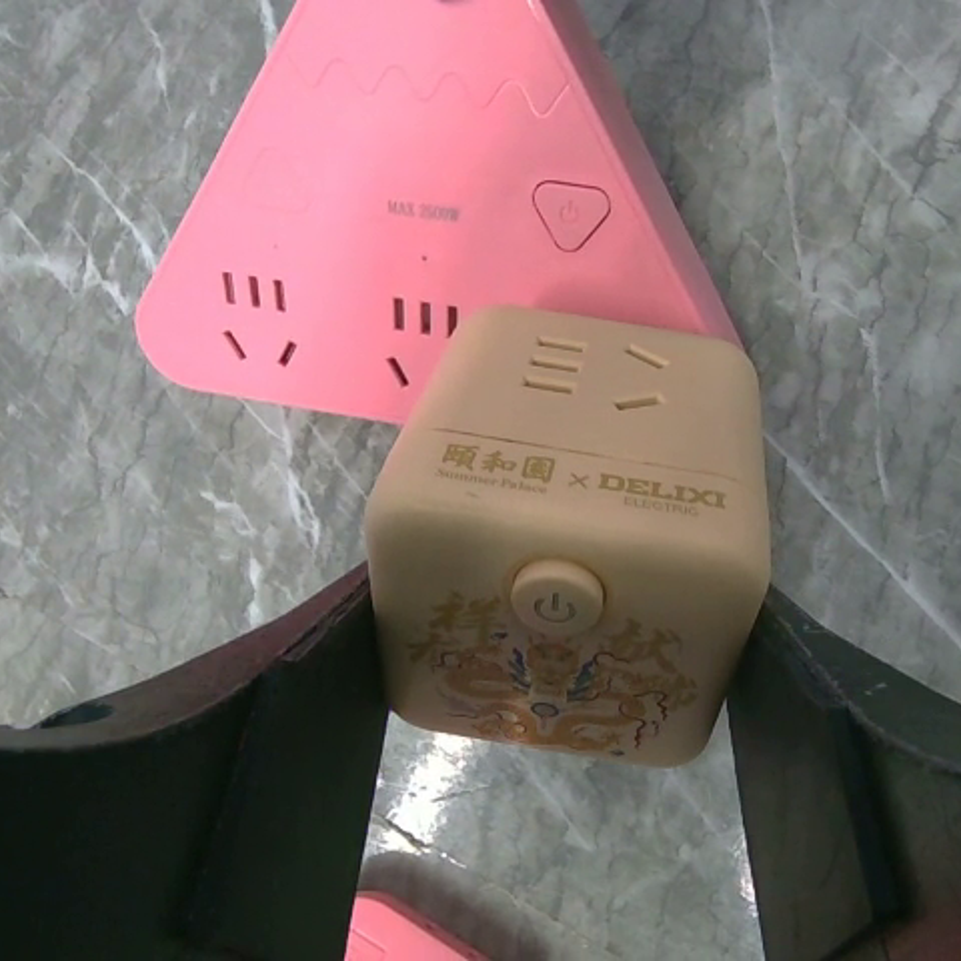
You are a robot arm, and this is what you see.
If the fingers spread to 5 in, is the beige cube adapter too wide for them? No
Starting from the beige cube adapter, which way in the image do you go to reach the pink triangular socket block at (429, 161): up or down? Up
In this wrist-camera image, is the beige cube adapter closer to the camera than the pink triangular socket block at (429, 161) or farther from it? Closer
